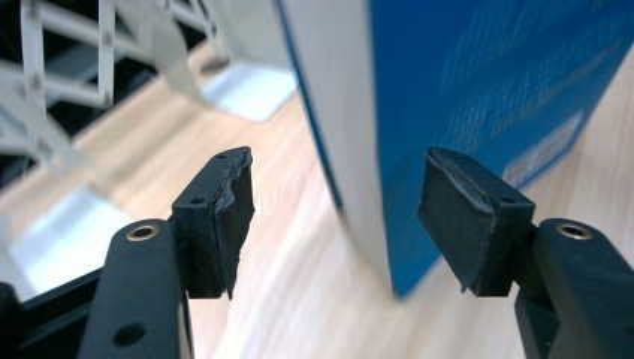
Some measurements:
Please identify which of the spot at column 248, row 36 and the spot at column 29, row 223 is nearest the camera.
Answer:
The spot at column 29, row 223.
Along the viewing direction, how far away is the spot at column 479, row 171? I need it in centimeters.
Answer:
8.8 centimeters.
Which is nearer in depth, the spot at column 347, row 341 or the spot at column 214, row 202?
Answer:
The spot at column 214, row 202.
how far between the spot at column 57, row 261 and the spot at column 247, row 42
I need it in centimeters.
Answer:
30.7 centimeters.
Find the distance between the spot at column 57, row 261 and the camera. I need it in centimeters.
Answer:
27.5 centimeters.
